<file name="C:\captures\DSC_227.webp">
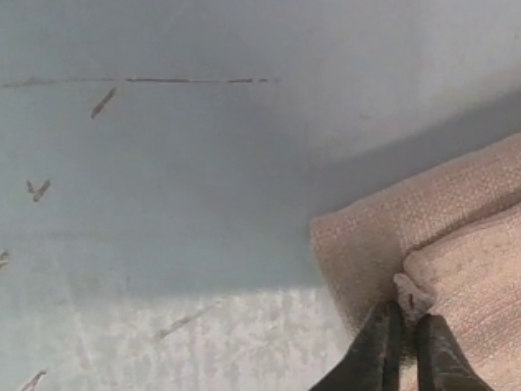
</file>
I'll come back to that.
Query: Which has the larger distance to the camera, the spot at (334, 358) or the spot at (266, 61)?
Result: The spot at (334, 358) is the farther one.
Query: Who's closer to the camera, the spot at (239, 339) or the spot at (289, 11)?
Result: The spot at (289, 11), by the look of it.
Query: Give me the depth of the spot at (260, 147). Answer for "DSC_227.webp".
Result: It's 14 cm away.
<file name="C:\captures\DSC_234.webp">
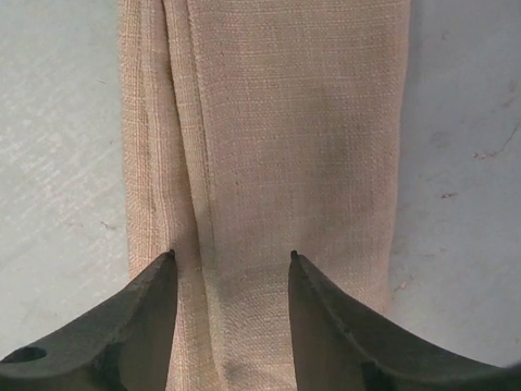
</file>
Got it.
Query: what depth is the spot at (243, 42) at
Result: Roughly 15 cm from the viewpoint.
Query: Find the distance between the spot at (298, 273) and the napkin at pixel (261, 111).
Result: About 6 cm apart.
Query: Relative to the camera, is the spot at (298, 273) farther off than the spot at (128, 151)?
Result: no
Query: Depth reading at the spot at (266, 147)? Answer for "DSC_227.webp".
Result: Close to 14 cm.
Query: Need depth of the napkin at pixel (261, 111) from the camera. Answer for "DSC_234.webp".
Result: The depth is 15 cm.
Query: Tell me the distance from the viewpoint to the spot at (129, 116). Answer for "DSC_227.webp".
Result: 13 cm from the camera.
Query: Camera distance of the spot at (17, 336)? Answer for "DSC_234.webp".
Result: Roughly 18 cm from the viewpoint.
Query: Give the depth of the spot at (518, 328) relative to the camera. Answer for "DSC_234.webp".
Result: About 20 cm.
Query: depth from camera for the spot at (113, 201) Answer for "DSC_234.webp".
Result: Roughly 16 cm from the viewpoint.
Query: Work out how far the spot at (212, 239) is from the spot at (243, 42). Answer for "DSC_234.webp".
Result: My estimate is 6 cm.
